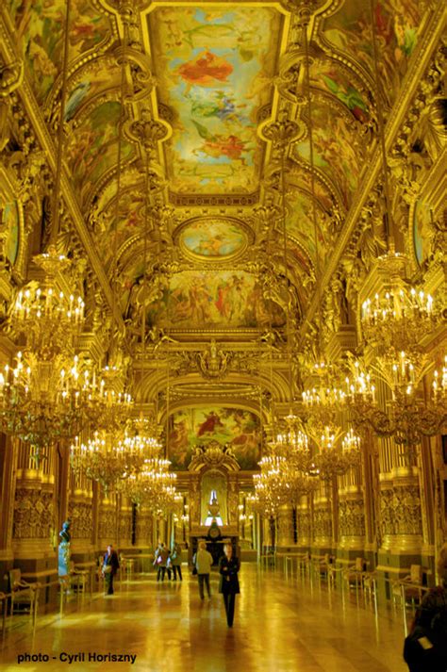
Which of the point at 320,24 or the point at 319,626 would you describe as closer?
the point at 319,626

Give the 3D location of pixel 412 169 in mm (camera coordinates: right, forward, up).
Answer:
(3362, 12133, 2968)

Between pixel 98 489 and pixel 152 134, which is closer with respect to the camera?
pixel 152 134

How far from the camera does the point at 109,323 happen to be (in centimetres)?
2180

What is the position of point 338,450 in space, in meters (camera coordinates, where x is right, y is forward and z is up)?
(2.04, 12.12, -2.04)

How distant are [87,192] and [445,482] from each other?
35.3ft

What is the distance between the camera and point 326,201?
18.3 metres

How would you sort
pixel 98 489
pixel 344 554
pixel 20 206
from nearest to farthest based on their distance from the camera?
1. pixel 20 206
2. pixel 344 554
3. pixel 98 489

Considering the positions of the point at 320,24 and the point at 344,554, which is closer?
the point at 320,24

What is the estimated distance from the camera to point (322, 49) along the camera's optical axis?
13320 mm

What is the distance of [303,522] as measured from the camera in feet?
92.1

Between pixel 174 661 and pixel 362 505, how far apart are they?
10.3 meters

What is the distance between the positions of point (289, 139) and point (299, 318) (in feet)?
33.1

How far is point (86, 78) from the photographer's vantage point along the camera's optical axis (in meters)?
13.8

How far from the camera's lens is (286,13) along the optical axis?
12.6 metres

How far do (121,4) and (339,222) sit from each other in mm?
7913

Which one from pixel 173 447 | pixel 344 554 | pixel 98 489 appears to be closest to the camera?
pixel 344 554

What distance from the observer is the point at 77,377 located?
8.34 meters

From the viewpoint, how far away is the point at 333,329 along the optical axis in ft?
62.4

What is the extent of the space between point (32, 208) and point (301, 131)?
22.6 ft

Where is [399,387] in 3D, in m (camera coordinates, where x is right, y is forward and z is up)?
(2.12, 8.23, -0.63)

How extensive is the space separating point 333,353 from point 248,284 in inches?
310

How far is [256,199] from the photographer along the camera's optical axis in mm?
20125
